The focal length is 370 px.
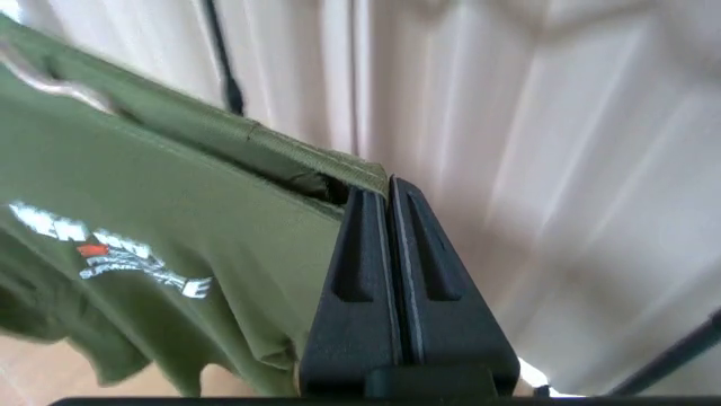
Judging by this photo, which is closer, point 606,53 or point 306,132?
point 606,53

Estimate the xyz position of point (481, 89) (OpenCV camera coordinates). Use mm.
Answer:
(189, -177, 554)

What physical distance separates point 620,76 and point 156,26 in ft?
2.73

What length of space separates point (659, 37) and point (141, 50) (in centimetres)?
91.4

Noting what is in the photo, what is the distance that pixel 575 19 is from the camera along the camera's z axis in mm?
441

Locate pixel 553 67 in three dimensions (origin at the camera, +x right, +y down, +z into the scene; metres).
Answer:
(0.268, -0.189, 0.491)

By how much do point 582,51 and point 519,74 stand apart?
8.1 cm

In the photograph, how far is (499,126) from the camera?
58.3 cm

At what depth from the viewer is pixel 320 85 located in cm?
65.4

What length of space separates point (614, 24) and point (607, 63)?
5.0 cm

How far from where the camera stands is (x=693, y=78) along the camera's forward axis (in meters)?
0.43

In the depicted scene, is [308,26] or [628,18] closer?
[628,18]

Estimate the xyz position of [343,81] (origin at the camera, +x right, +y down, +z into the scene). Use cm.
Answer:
(-2.9, -22.0, 64.7)

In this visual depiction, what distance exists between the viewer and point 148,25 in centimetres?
73.2

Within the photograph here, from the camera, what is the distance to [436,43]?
0.53 metres

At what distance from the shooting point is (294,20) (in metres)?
0.56

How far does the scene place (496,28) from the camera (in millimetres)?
483

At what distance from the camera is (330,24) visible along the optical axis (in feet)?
1.92

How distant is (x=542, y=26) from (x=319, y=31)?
0.34 m

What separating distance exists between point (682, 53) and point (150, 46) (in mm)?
917

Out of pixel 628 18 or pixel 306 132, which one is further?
pixel 306 132
